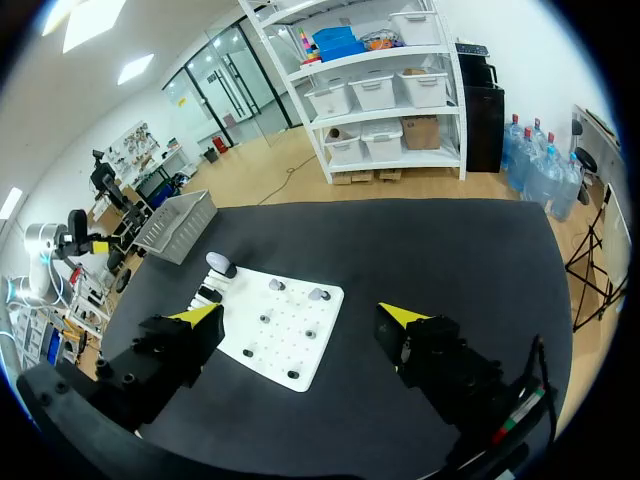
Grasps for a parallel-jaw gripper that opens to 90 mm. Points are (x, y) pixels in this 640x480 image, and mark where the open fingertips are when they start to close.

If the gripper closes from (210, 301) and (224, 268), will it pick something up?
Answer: No

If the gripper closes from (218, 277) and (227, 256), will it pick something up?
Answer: Yes

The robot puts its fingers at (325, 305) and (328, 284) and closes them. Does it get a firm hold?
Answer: No

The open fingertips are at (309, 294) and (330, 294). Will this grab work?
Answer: No

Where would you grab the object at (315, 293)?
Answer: [[317, 304], [321, 284]]

